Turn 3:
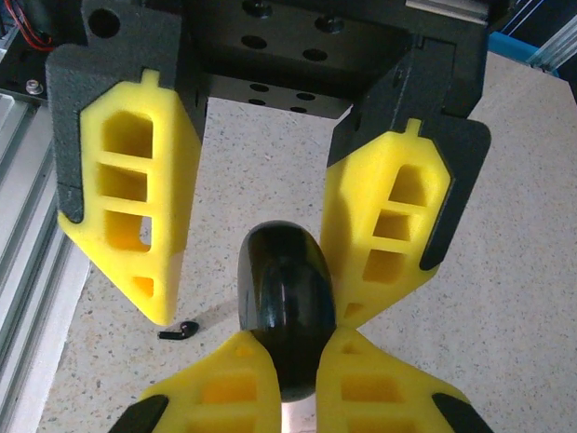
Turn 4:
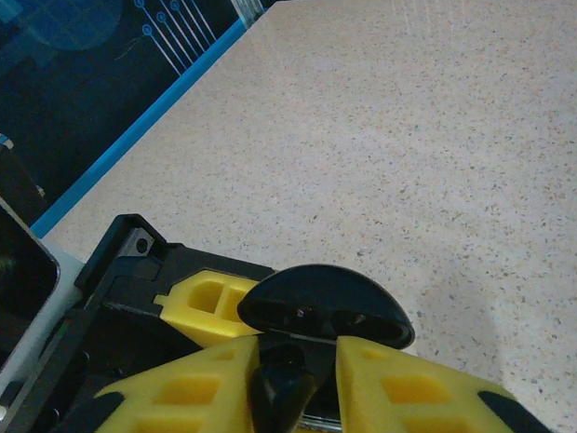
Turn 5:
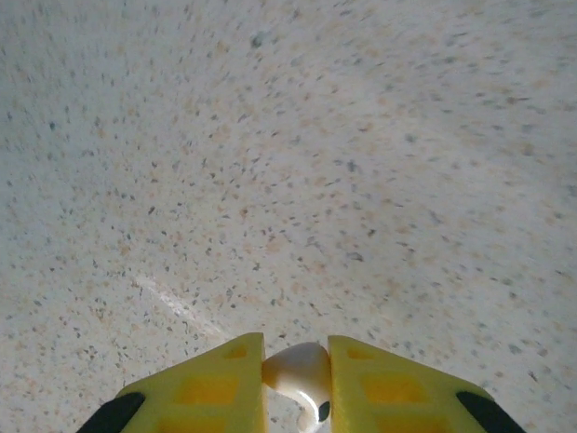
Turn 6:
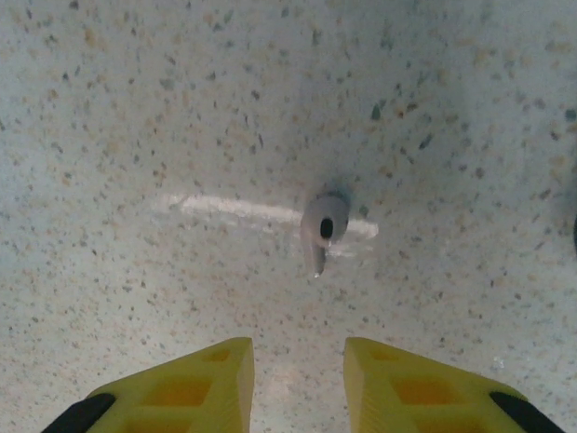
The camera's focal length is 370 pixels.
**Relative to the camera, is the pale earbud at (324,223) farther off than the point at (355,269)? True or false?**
False.

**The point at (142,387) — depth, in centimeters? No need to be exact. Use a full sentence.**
Along the camera's viewing axis, the point at (142,387) is 7 centimeters out.

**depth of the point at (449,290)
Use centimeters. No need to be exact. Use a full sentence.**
Seen from the camera, the point at (449,290) lies at a depth of 12 centimeters.

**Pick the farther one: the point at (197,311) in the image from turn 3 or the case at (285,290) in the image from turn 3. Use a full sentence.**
Given the point at (197,311) in the image from turn 3 and the case at (285,290) in the image from turn 3, the farther one from the lens is the point at (197,311) in the image from turn 3.

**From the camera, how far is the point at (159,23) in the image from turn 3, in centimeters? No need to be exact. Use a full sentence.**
Looking through the camera, the point at (159,23) in the image from turn 3 is about 7 centimeters away.

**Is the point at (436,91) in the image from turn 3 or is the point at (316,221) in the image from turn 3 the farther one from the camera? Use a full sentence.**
Between the point at (436,91) in the image from turn 3 and the point at (316,221) in the image from turn 3, the greater distance from the camera belongs to the point at (316,221) in the image from turn 3.

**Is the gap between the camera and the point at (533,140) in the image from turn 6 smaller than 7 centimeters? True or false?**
False.

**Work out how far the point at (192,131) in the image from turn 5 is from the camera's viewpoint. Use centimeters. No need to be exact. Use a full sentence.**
Seen from the camera, the point at (192,131) in the image from turn 5 lies at a depth of 17 centimeters.

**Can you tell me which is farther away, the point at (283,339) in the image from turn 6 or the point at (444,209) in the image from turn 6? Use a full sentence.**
Checking the point at (283,339) in the image from turn 6 against the point at (444,209) in the image from turn 6, the farther from the camera turns out to be the point at (283,339) in the image from turn 6.

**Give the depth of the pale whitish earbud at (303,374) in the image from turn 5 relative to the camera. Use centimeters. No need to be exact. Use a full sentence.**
Along the camera's viewing axis, the pale whitish earbud at (303,374) in the image from turn 5 is 8 centimeters out.

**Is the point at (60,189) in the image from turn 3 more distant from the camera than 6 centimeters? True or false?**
True.

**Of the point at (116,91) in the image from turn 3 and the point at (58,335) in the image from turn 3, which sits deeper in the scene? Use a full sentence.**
Out of the point at (116,91) in the image from turn 3 and the point at (58,335) in the image from turn 3, the one further from the camera is the point at (58,335) in the image from turn 3.

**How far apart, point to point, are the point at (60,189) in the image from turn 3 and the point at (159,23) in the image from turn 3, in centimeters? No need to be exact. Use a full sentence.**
Between the point at (60,189) in the image from turn 3 and the point at (159,23) in the image from turn 3, the distance is 4 centimeters.

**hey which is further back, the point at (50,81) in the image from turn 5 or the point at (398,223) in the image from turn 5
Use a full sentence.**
Between the point at (50,81) in the image from turn 5 and the point at (398,223) in the image from turn 5, the object deeper in the scene is the point at (50,81) in the image from turn 5.

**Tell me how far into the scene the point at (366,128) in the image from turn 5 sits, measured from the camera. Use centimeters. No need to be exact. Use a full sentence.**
The distance between the lens and the point at (366,128) in the image from turn 5 is 15 centimeters.

